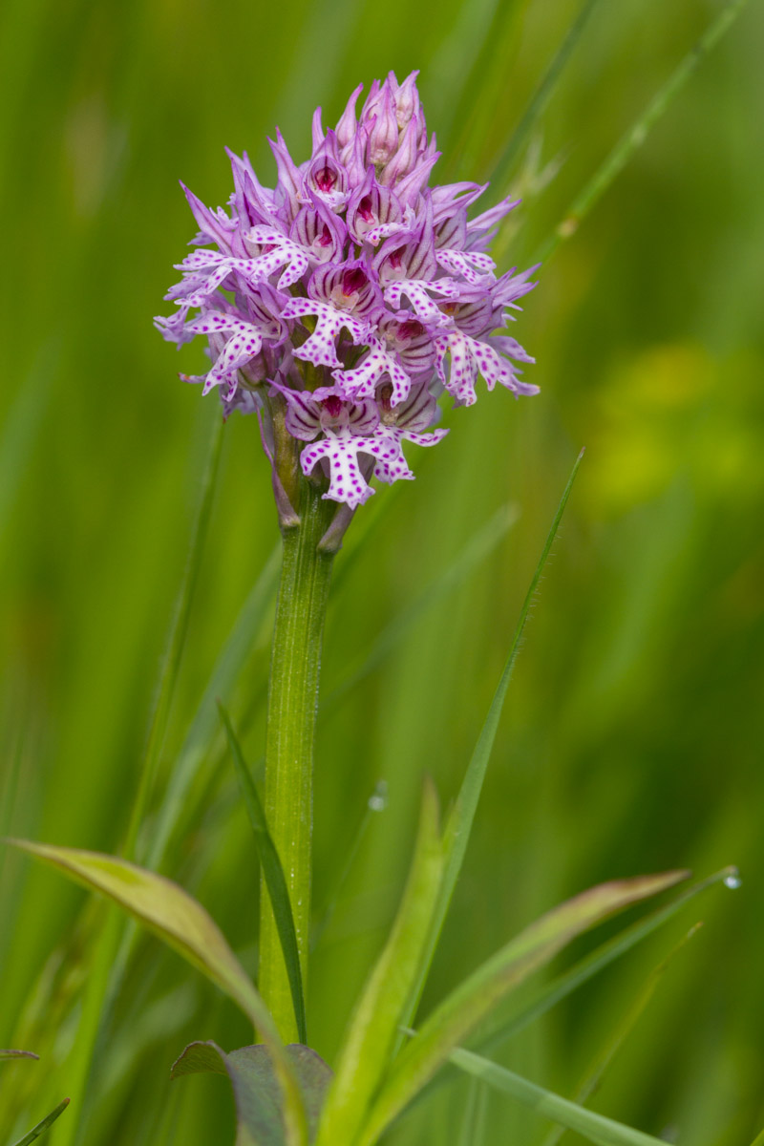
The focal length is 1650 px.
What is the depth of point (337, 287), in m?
0.210
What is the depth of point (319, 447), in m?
0.205
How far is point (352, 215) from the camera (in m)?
0.212
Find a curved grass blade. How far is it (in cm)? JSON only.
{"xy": [480, 766], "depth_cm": 18.9}
